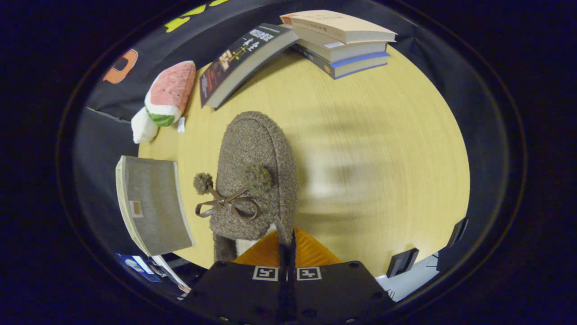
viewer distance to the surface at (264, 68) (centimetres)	27
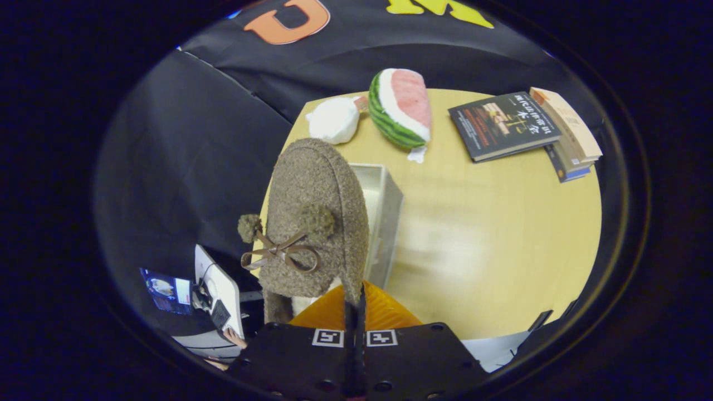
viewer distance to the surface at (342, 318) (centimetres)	8
